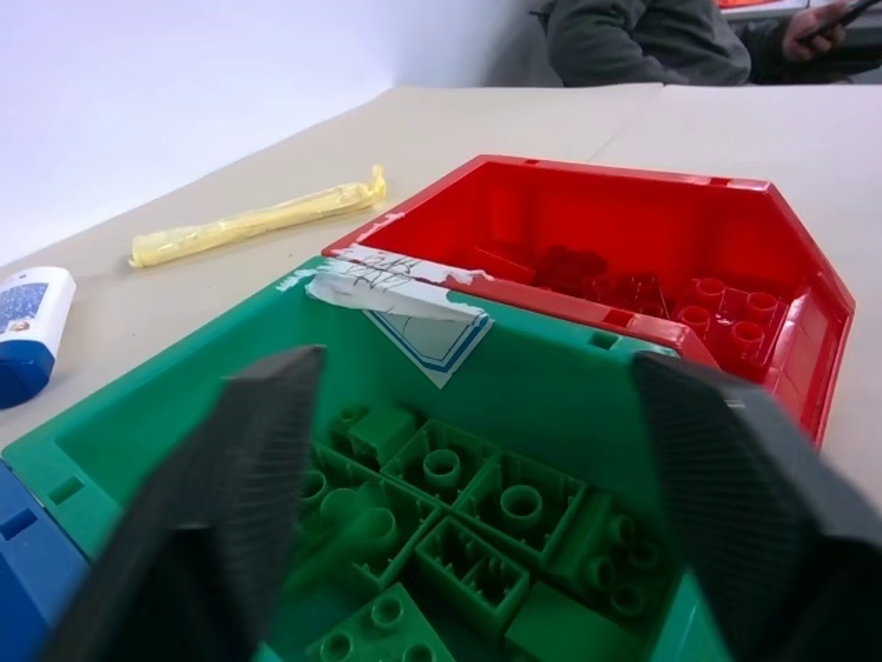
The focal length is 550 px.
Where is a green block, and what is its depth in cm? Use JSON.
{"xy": [485, 585], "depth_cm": 16.8}
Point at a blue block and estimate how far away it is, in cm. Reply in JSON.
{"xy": [42, 564], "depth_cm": 12.8}
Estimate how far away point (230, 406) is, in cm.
7.6
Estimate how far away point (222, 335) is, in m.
0.195
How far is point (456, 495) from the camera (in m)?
0.189
